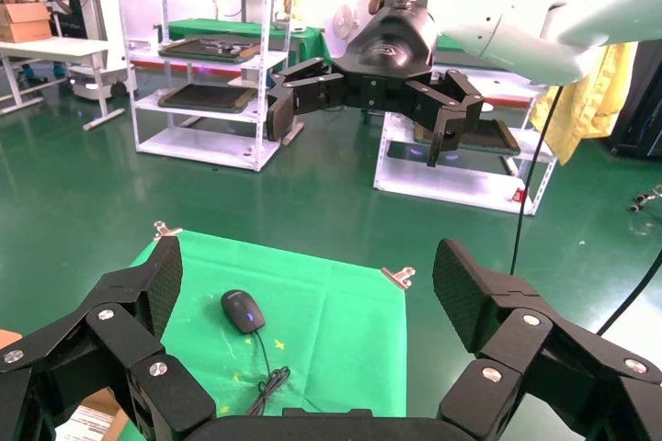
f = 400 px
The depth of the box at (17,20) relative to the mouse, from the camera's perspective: farther.
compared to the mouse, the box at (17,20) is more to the left in this shot.
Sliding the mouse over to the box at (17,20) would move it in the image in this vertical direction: up.
